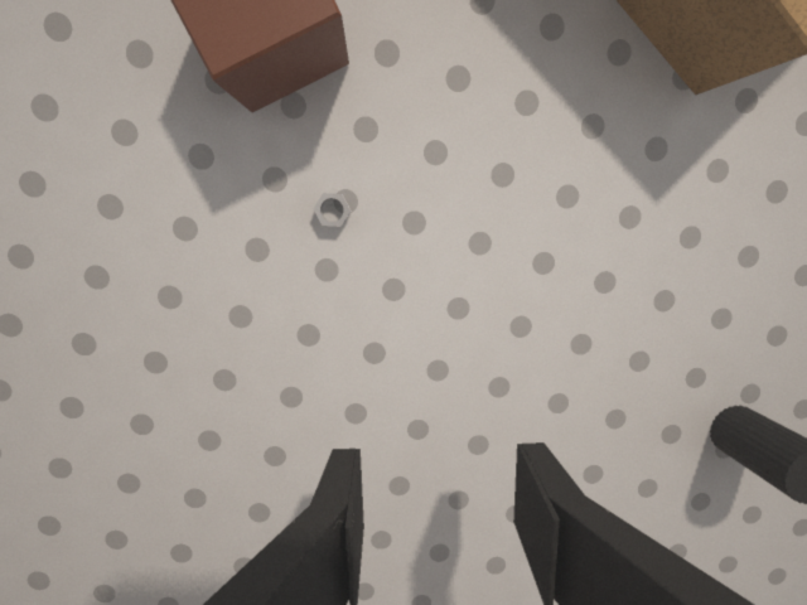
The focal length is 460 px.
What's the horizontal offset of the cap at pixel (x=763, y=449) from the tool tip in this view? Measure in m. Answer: Right: 0.11 m.
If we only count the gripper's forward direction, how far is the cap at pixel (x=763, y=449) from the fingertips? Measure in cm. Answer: ~2 cm.
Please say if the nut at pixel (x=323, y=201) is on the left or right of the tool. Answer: Left.
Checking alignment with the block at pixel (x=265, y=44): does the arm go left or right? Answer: Left.
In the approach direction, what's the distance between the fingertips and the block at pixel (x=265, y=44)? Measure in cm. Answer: ~1 cm.
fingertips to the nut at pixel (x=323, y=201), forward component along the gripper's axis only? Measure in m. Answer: ~0.04 m.
